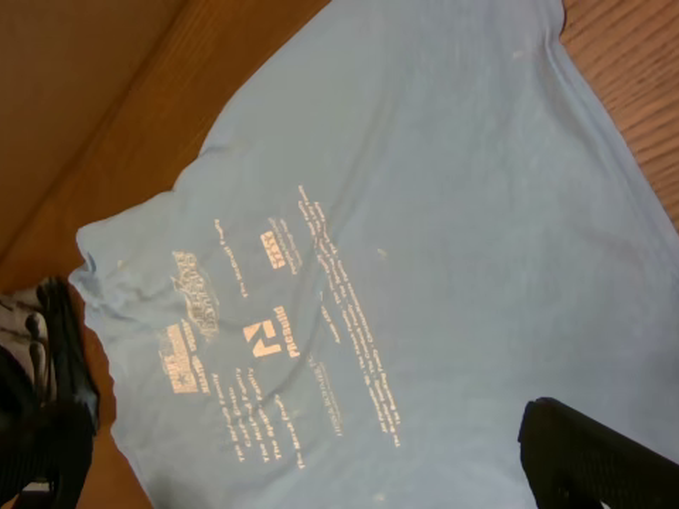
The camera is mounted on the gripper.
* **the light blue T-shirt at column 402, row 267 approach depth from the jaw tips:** 11.6 in
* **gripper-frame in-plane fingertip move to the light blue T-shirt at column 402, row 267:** 3.3 in right, 4.3 in down
